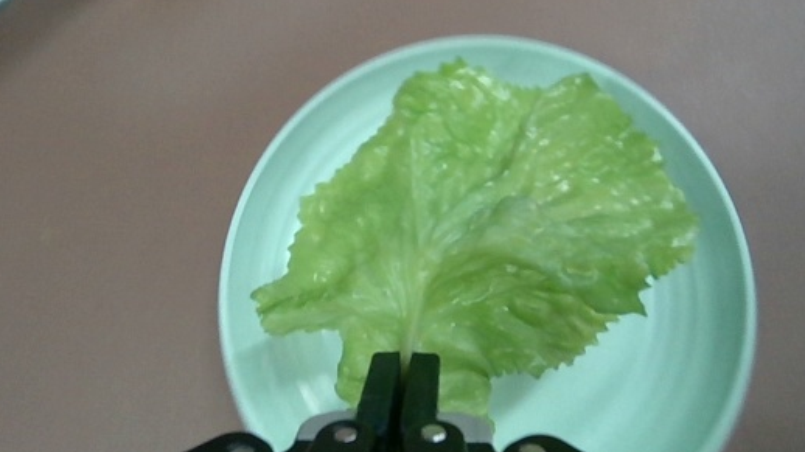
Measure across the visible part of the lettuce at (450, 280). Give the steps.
Physical size ≈ 12.1 cm
Opposite edges: (346, 400), (611, 98)
Size in the image = √((611 - 346)² + (400 - 98)²) = 402 px
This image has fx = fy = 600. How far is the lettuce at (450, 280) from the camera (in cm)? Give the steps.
Distance from the camera = focal length × physical size / size in the image = 600 × 12.1 / 402 = 18.1 cm
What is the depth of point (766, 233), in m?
0.248
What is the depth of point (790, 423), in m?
0.227
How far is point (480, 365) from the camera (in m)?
0.166
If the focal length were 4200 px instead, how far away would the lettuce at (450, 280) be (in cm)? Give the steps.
Distance from the camera = focal length × physical size / size in the image = 4200 × 12.1 / 402 = 126.4 cm
